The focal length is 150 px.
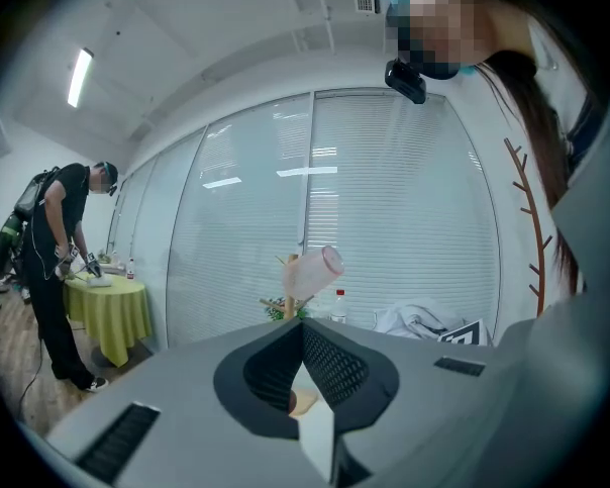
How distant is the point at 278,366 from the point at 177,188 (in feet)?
5.17

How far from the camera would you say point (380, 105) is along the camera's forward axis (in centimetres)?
73.1

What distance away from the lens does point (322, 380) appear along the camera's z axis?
0.252 feet

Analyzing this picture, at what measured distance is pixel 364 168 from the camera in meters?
0.71

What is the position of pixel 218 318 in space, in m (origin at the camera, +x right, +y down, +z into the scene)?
(-0.506, 0.443, 0.780)

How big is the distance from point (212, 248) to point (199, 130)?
129.1 cm

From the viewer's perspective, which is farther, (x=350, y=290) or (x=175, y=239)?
(x=175, y=239)

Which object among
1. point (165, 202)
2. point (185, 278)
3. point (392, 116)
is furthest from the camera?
point (165, 202)

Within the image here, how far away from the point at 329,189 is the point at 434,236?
1.825ft

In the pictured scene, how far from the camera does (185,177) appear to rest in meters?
1.05

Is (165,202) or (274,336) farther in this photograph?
(165,202)

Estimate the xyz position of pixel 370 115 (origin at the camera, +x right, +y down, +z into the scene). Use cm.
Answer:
(41.0, -80.2, 73.8)

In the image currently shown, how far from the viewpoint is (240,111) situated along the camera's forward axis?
1.01m

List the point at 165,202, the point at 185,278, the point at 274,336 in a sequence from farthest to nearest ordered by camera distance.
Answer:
the point at 165,202 > the point at 185,278 > the point at 274,336

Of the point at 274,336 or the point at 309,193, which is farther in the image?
the point at 309,193

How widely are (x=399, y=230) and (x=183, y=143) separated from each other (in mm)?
2068

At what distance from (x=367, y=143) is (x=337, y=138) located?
171 mm

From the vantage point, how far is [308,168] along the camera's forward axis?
0.77 m

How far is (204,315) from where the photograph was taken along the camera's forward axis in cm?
80.9

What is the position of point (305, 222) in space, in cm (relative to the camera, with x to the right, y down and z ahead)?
(0.2, -10.3, 73.2)

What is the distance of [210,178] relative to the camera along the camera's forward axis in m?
0.95

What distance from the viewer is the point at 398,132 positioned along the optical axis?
68.1 cm

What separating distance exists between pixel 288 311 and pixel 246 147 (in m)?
1.08
